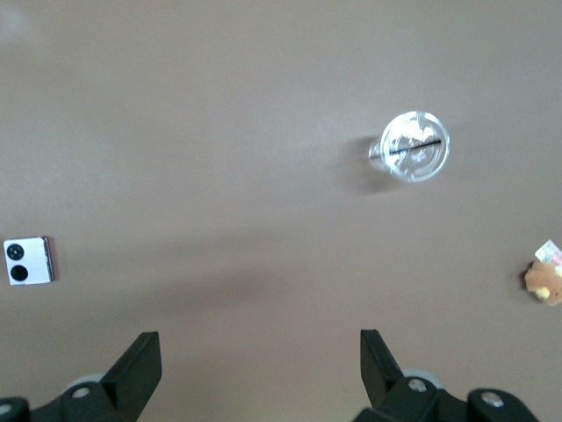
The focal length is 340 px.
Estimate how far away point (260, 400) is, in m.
0.664
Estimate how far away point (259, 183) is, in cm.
62.3
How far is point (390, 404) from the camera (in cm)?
9.6
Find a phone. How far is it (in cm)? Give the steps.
Location: (28, 260)
Opposite edges: (24, 237), (32, 284)
Size in pixels = √((32 − 24)² + (284 − 237)²) = 48 px
Real size ≈ 8.8 cm
Distance = focal length × real size / size in pixels = 340 × 8.8 / 48 = 62.3 cm
